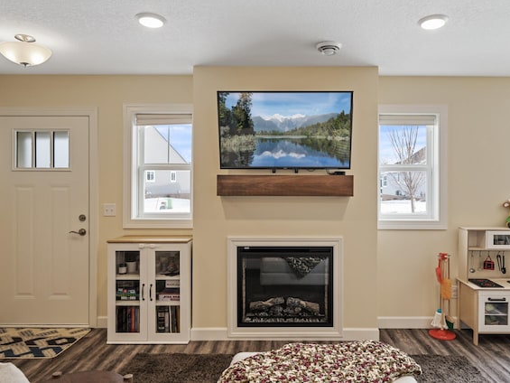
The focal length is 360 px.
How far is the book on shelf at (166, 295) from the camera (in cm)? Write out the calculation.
Opposite edges: (156, 295), (179, 294)
Physical size ≈ 21.3 cm
Size in the image = sqrt((179 - 156)^2 + (295 - 294)^2) = 23 px
Depth = focal length * physical size / size in the image = 360 * 21.3 / 23 = 333.4 cm
